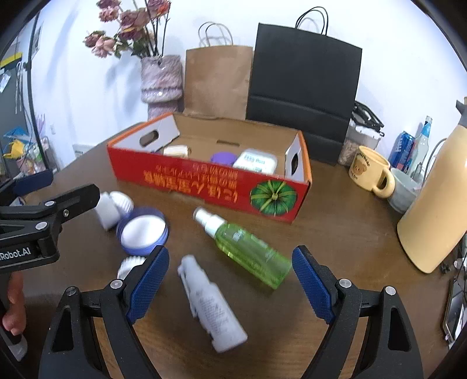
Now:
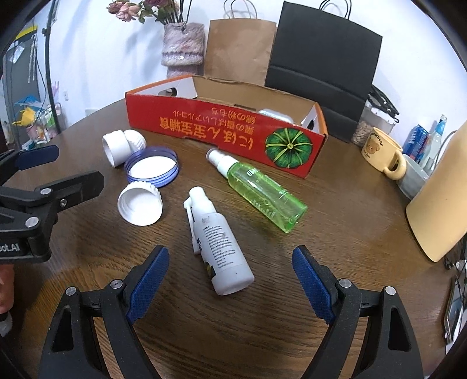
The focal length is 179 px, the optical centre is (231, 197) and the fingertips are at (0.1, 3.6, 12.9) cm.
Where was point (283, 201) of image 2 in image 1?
[270, 262]
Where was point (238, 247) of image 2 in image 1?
[230, 312]
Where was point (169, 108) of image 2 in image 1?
[151, 163]
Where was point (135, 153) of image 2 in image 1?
[124, 217]
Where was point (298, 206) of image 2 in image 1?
[285, 265]
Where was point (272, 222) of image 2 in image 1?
[261, 280]
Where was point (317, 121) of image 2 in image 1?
[301, 156]
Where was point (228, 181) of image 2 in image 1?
[216, 242]
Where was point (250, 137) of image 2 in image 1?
[234, 191]
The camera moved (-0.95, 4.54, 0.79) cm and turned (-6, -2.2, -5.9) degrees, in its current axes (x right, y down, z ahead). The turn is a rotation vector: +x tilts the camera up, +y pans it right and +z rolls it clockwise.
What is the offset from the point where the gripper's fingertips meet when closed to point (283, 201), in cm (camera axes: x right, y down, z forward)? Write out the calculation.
In image 1: (270, 262)
Lens distortion: too large to triangulate
Depth by eye ≈ 15.5 cm
Right of the camera = (x - centre x) · depth / focal length = (283 - 231) · 15.5 / 179 = 4.5 cm
Down from the camera = (y - centre y) · depth / focal length = (201 - 197) · 15.5 / 179 = 0.3 cm
From the fingertips = (right, down, depth) - fingertips = (4.5, 0.3, 15.5) - (0.1, 3.6, 12.9) = (4.4, -3.3, 2.6) cm
If I closed now, would that point be between the fingertips? no
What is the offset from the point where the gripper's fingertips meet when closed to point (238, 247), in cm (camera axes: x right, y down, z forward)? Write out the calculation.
In image 1: (230, 312)
Lens distortion: too large to triangulate
Depth by eye ≈ 12.4 cm
Right of the camera = (x - centre x) · depth / focal length = (238 - 231) · 12.4 / 179 = 0.5 cm
Down from the camera = (y - centre y) · depth / focal length = (247 - 197) · 12.4 / 179 = 3.5 cm
From the fingertips = (right, down, depth) - fingertips = (0.5, 3.5, 12.4) - (0.1, 3.6, 12.9) = (0.4, -0.1, -0.5) cm
If I closed now, would that point be between the fingertips? yes
